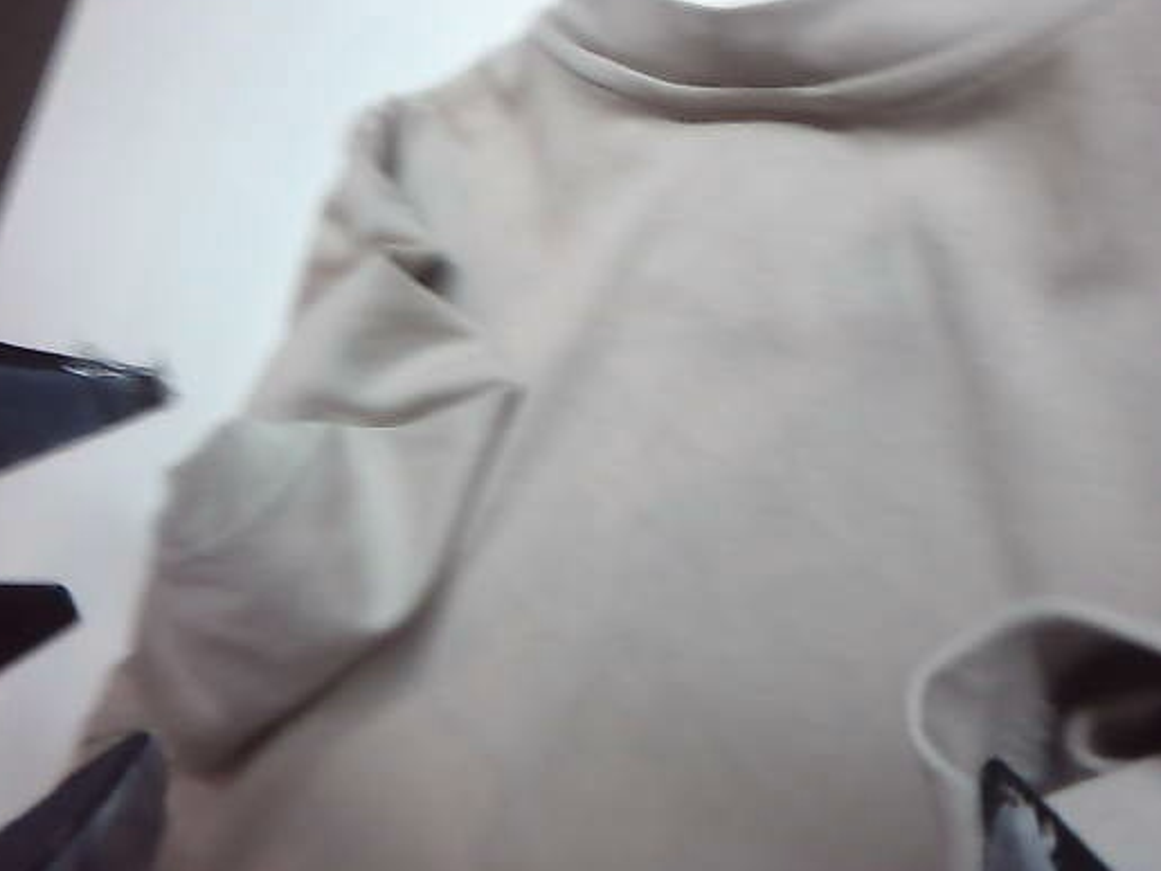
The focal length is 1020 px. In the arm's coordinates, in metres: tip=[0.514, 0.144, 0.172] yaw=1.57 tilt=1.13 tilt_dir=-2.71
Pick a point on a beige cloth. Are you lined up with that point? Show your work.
Beige cloth: at (734, 352)
Going straight down, the gripper lands at: (1071, 807)
Gap right in the image ≈ -0.063 m
Gap up in the image ≈ 0.100 m
Image right, in the arm's axes = (cos(yaw), sin(yaw)) = (cos(1.57), sin(1.57)) = (0.001, 1.000)
Image up, in the arm's axes = (-sin(yaw), cos(yaw)) = (-1.000, 0.001)
Move = gap right × image right + gap up × image up = -0.063 × (0.001, 1.000) + 0.100 × (-1.000, 0.001) = (-0.100, -0.063) m
Goal = tip + move = (0.514, 0.144) + (-0.100, -0.063) = (0.414, 0.081) m
Distance to move = √((-0.100)² + (-0.063)²) = 0.118 m
Lined up (within 0.02 m)? 0.118 ≥ 0.02, so no
